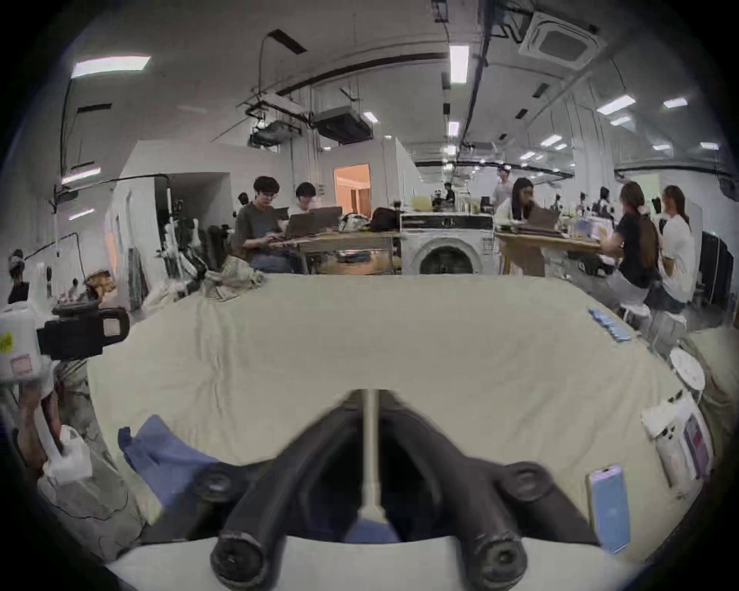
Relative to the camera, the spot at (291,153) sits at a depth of 5.30 meters.
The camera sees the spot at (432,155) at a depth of 6.72 meters.
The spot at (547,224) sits 1.26 meters from the camera.
